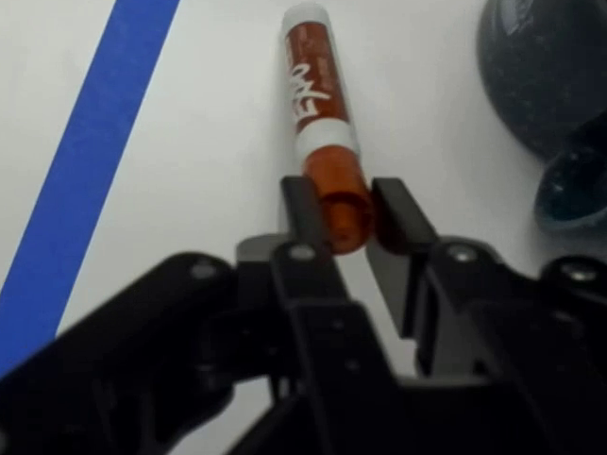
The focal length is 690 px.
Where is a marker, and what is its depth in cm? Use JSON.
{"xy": [328, 145], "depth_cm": 17.8}
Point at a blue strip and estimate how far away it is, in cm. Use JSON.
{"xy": [46, 263], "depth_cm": 24.6}
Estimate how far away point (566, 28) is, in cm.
19.4
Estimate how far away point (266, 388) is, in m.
0.233
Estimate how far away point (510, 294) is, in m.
0.114
